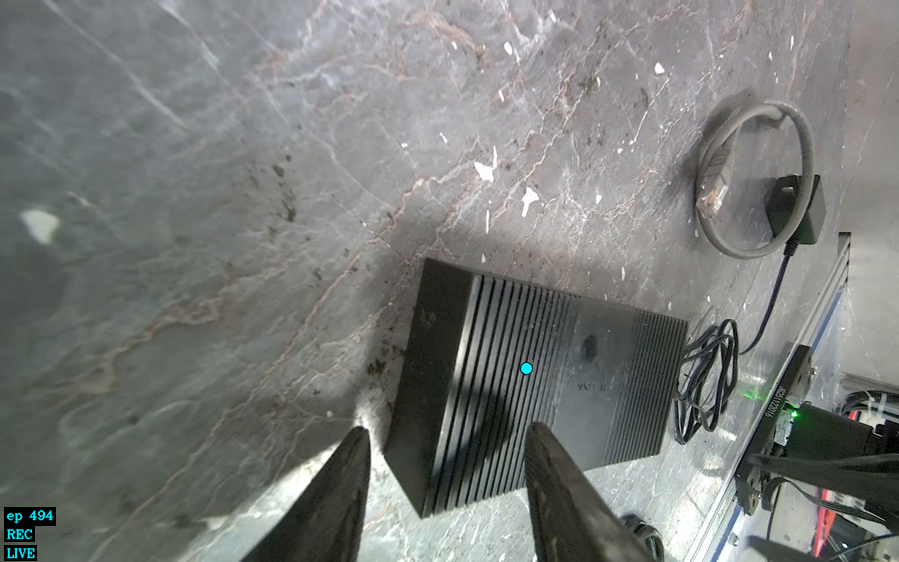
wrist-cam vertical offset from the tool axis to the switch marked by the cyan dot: 1.4 centimetres up.
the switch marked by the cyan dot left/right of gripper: Right.
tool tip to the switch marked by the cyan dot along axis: 1.5 centimetres.
